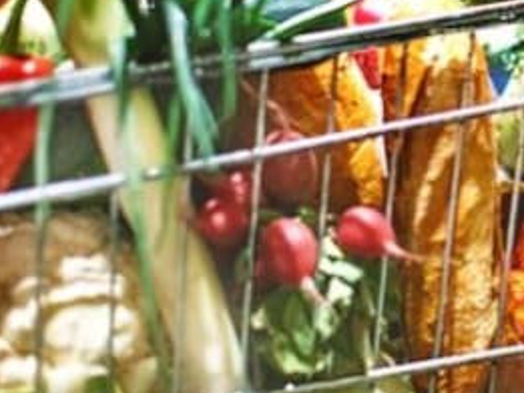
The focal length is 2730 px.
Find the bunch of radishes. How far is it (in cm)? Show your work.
Position in the image: (288, 219)
Edges: (207, 197), (410, 255)
Size in pixels = sqrt((410 - 207)^2 + (255 - 197)^2) = 211 px
Actual size: about 12.3 cm
Depth = focal length * actual size / size in pixels = 2730 * 12.3 / 211 = 159.1 cm
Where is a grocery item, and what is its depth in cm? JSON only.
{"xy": [450, 221], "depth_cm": 162.1}
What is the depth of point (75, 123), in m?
1.546
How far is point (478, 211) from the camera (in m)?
1.676
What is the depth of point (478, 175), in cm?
167.8
